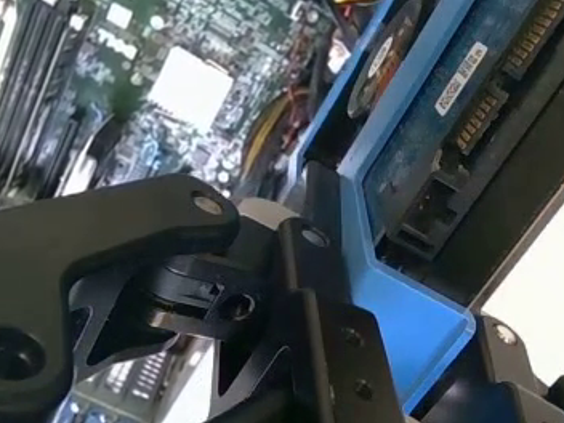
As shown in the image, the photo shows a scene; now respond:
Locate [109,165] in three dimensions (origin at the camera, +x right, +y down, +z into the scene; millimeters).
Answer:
(-125, -33, 485)

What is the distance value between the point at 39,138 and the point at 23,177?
0.035m

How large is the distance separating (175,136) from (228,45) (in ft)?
0.253

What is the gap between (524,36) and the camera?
0.115 meters

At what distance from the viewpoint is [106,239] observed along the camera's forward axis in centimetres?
9.0

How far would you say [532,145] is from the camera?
4.52 inches

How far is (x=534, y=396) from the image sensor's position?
0.095 metres

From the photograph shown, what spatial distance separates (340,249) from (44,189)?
41.8 centimetres

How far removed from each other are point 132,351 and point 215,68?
35.9cm

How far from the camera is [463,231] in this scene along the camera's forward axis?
0.122 metres

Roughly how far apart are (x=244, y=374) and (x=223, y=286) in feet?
0.052

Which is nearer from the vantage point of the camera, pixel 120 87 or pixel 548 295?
pixel 120 87

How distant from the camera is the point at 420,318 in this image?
11.8 cm

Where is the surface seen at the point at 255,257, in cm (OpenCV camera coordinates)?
(-0.4, 0.8, 11.4)

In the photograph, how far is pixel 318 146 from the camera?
0.211 m

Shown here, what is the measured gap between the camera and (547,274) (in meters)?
0.515

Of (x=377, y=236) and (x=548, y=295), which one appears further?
(x=548, y=295)

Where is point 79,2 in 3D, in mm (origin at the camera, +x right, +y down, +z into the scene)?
(-130, -135, 435)

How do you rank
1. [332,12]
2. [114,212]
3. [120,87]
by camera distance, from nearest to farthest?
[114,212] → [332,12] → [120,87]

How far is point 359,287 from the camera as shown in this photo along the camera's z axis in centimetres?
11.7

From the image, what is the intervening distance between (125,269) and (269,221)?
0.124 ft

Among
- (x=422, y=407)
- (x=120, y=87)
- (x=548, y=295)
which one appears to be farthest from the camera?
(x=548, y=295)

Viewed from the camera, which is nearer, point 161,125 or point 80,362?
point 80,362
